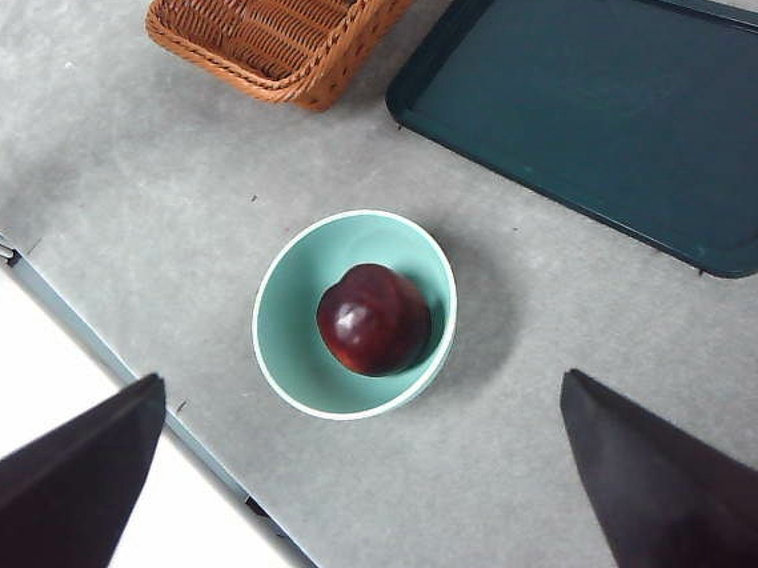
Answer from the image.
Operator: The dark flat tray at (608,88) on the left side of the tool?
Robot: nope
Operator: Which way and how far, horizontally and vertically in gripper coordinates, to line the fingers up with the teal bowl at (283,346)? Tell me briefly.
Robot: Shift 5.0 cm left and 11.8 cm down.
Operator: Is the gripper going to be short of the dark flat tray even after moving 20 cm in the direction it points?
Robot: yep
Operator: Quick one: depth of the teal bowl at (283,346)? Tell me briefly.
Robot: Close to 36.7 cm.
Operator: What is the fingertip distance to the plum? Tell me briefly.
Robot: Around 19.7 cm to the plum.
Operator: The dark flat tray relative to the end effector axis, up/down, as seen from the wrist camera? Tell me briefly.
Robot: It's 2.6 cm up.
